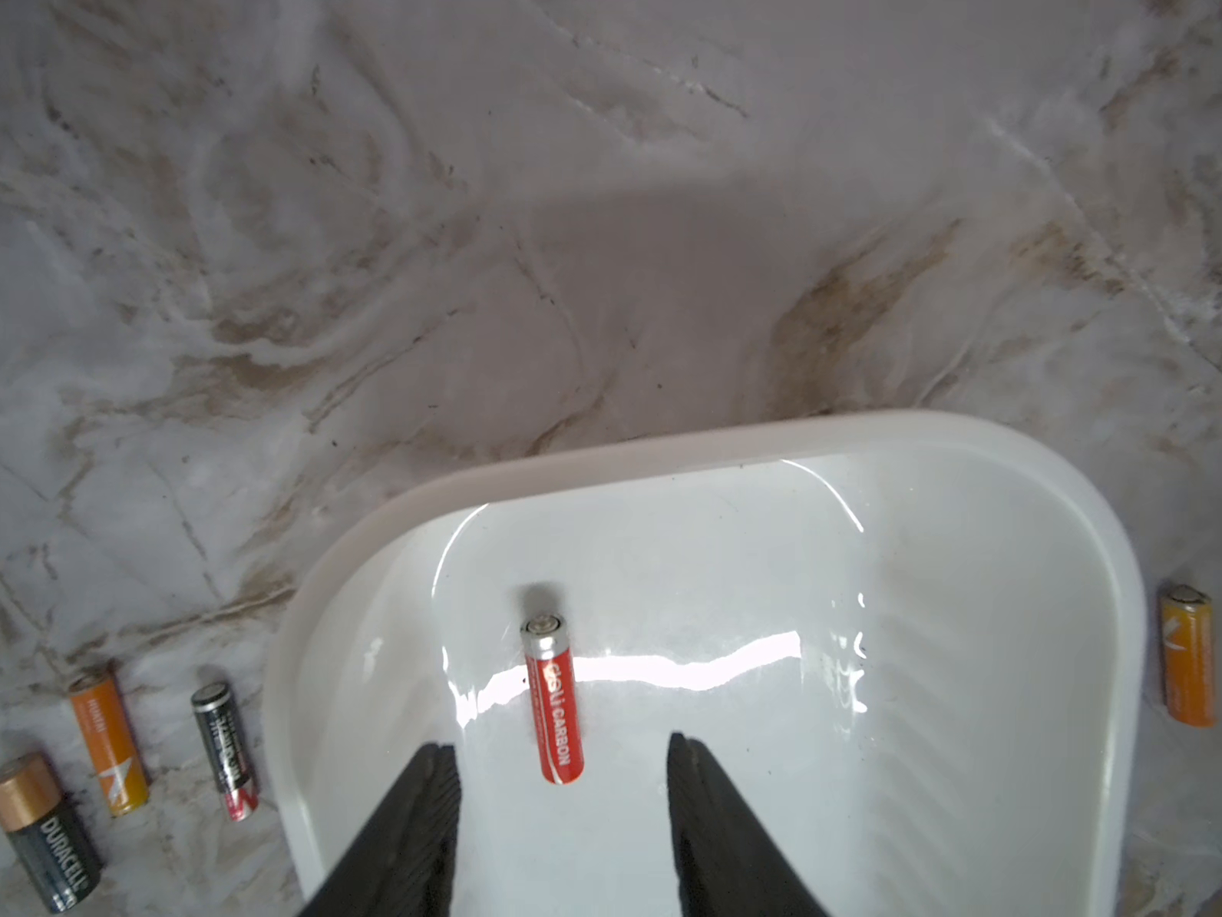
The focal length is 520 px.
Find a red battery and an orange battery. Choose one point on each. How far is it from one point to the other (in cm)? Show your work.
Red battery: pixel (546, 633), depth ≈ 15.3 cm
Orange battery: pixel (95, 691), depth ≈ 15.9 cm
Offset across the image ≈ 14.0 cm
Depth offset = 15.9 - 15.3 = 0.6 cm
Distance = √(offset across the image² + depth offset²) = √(14.0² + 0.6²) = 14.0 cm
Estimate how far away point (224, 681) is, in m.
0.167
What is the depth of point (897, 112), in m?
0.138
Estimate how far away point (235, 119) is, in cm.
13.4
